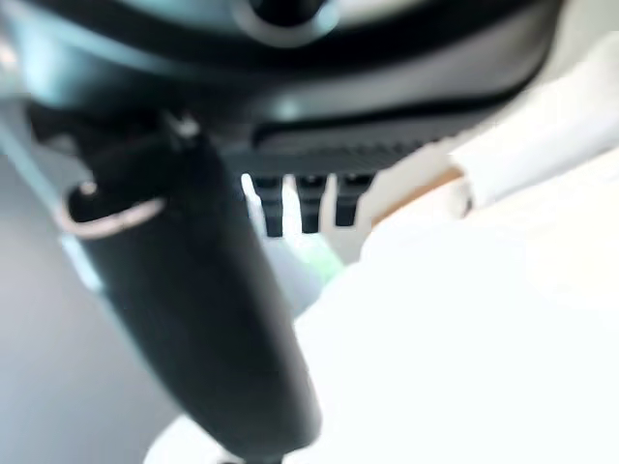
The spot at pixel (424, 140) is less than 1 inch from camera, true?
No
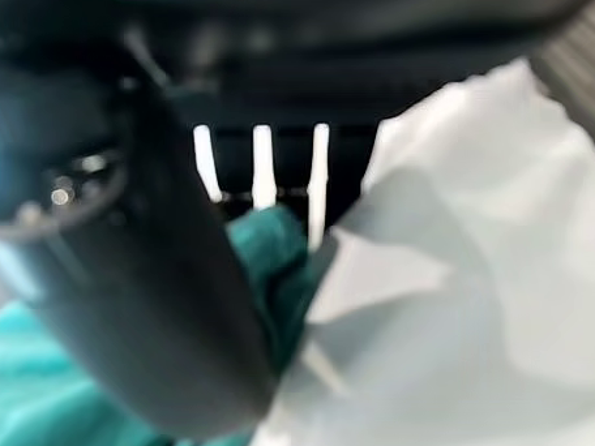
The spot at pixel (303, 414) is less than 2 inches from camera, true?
No
